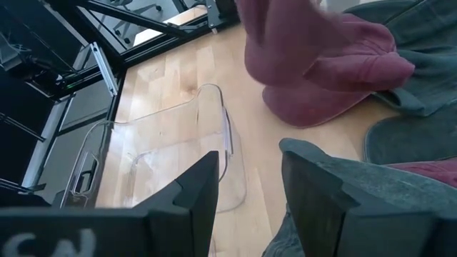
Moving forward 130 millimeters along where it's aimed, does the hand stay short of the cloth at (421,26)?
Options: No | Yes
Yes

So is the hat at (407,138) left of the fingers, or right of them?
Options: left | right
right

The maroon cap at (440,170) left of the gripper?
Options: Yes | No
No

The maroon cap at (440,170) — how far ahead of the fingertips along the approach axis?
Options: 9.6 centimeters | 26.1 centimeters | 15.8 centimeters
9.6 centimeters

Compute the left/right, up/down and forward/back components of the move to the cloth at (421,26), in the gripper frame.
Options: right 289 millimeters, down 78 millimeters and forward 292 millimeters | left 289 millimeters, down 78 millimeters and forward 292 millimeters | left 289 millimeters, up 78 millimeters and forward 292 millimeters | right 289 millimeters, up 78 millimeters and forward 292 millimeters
right 289 millimeters, up 78 millimeters and forward 292 millimeters

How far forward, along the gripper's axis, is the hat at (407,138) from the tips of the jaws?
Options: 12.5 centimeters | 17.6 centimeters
17.6 centimeters

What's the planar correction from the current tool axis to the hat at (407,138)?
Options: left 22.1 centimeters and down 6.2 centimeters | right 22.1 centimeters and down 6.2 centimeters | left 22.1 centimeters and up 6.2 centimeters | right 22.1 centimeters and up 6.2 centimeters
right 22.1 centimeters and down 6.2 centimeters

